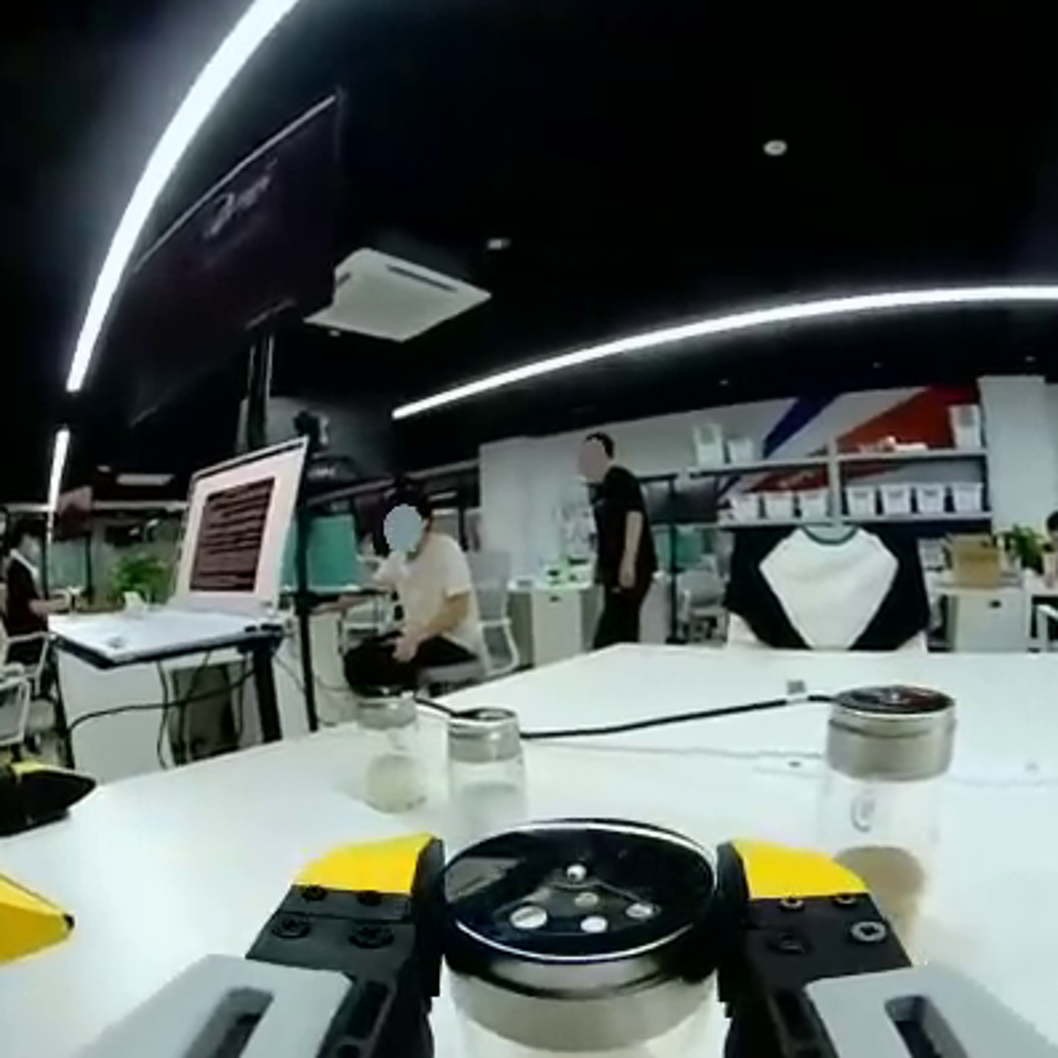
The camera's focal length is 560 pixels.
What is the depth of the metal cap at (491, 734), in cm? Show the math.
Actual size: about 4.0 cm
Edges: (449, 734), (518, 734)
Apparent size = 518 - 449 = 69 px
Distance from the camera = focal length * actual size / apparent size = 560 * 4.0 / 69 = 32.5 cm
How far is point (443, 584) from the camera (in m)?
2.241
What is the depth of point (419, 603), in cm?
223.1
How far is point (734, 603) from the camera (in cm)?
121.1
